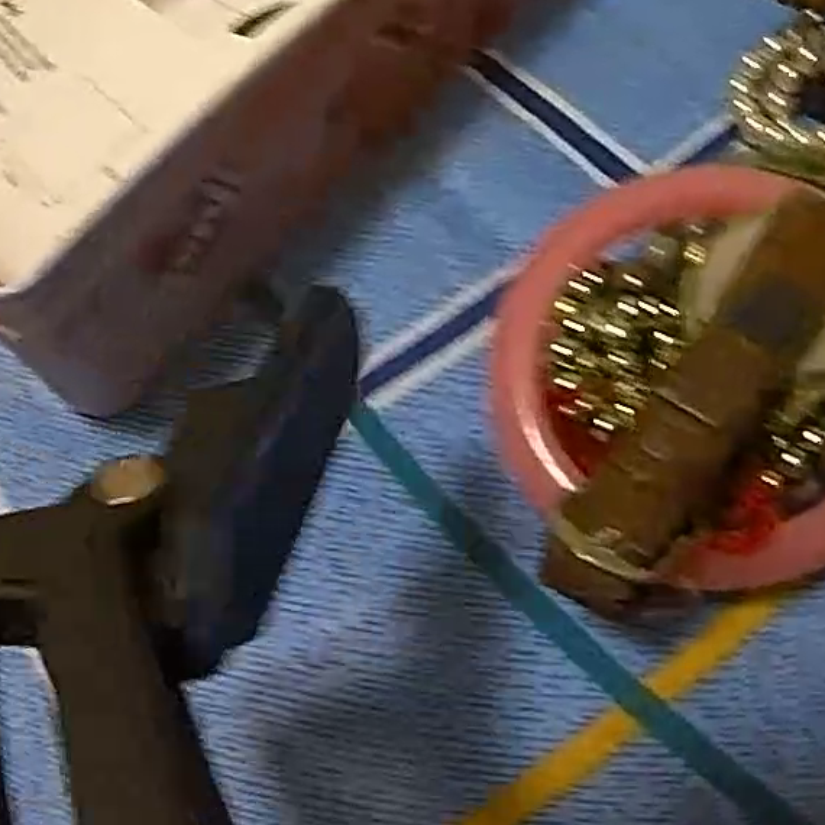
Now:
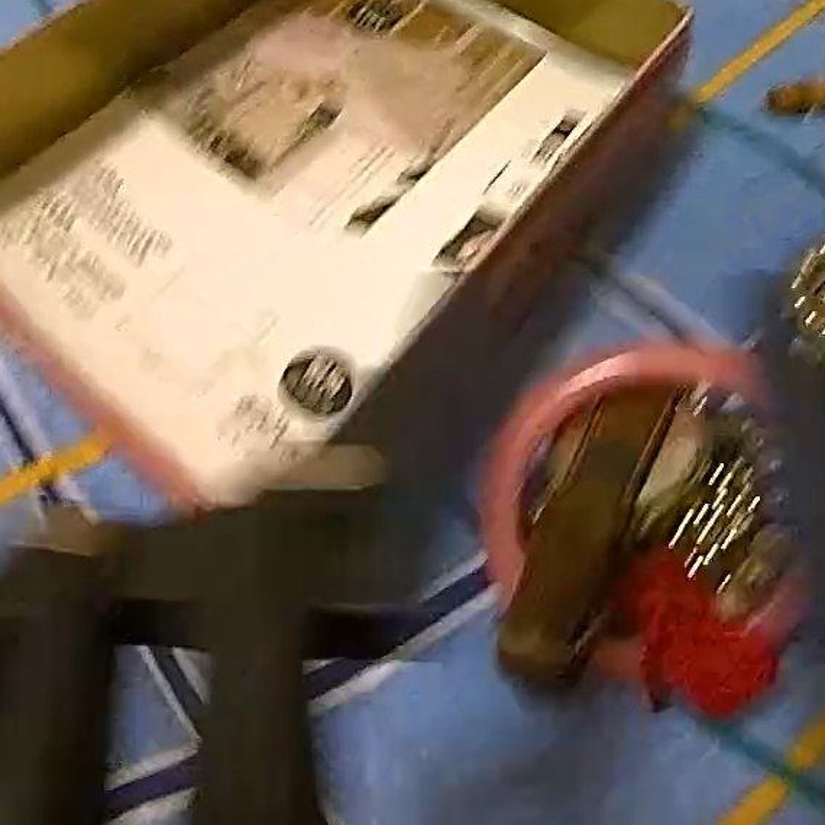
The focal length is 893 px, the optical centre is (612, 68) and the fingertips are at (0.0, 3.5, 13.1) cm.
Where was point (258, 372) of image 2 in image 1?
[115, 179]
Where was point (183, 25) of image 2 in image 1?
out of view
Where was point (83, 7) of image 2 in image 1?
out of view
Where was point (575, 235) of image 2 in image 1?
[469, 34]
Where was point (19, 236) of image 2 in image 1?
out of view
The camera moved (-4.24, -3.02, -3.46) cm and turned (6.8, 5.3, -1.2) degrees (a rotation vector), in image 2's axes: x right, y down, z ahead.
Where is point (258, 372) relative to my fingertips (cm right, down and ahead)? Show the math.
Same point in image 1: (115, 179)
Lens distortion: too large to triangulate
Estimated depth ≈ 19.9 cm
Right of the camera ≈ -8.8 cm
Down from the camera ≈ 7.5 cm
From the fingertips = (right, down, depth) − fingertips = (-8.8, 7.5, 19.9) − (0.0, 3.5, 13.1) = (-8.8, 4.0, 6.8) cm
If I closed now, would that point be between the fingertips? no
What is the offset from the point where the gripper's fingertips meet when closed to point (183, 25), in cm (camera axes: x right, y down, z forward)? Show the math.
Same point in image 1: out of view, so can't triangulate
Estimated depth ≈ 27.3 cm
Right of the camera ≈ -14.3 cm
Down from the camera ≈ -1.5 cm
From the fingertips = (right, down, depth) − fingertips = (-14.3, -1.5, 27.3) − (0.0, 3.5, 13.1) = (-14.3, -5.0, 14.2) cm
If I closed now, would that point be between the fingertips? no
